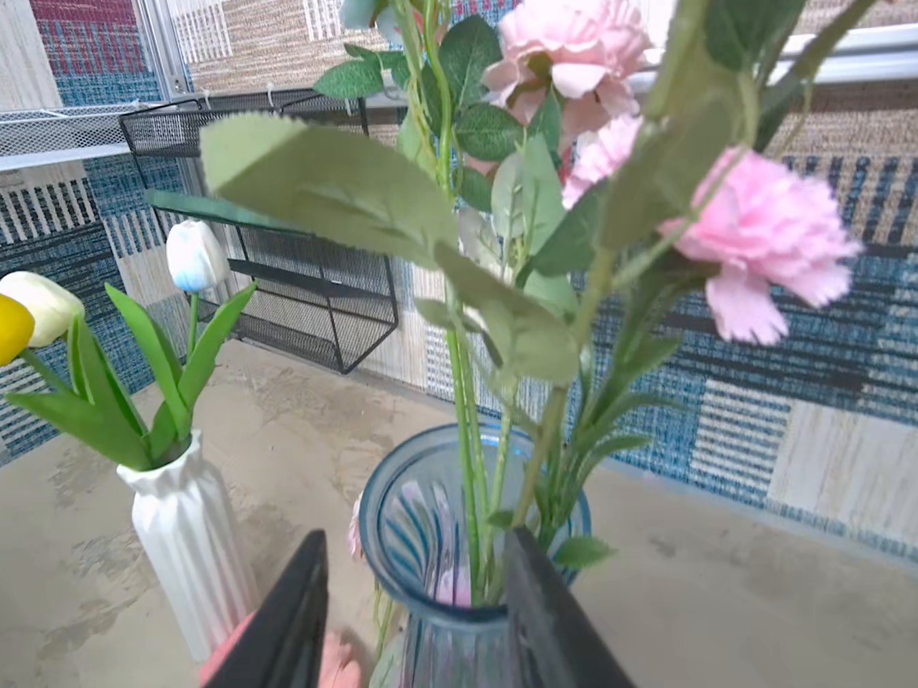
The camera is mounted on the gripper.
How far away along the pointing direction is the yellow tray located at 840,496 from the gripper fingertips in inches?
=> I don't see any yellow tray in this image.
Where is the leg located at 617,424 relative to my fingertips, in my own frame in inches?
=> I'd need a view that shows the leg, and this one doesn't.
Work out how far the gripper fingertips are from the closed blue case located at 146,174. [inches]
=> I don't see the closed blue case anywhere in the frame.
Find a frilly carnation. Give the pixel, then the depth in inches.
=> 762,236, 4.2in
